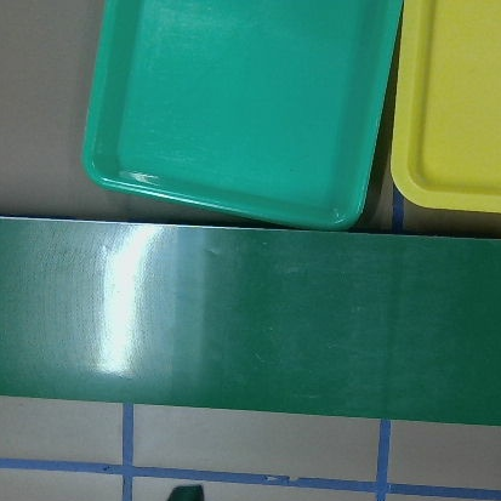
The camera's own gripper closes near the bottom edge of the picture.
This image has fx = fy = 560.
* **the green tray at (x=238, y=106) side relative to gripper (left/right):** left
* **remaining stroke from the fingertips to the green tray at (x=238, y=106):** 37.1 cm
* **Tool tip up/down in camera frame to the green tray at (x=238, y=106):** up
